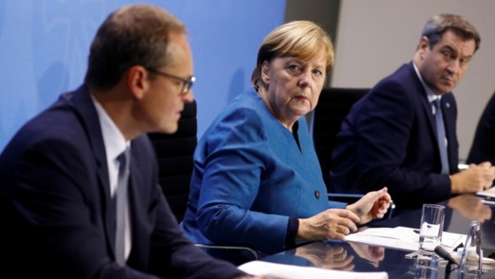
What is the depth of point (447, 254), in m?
5.219
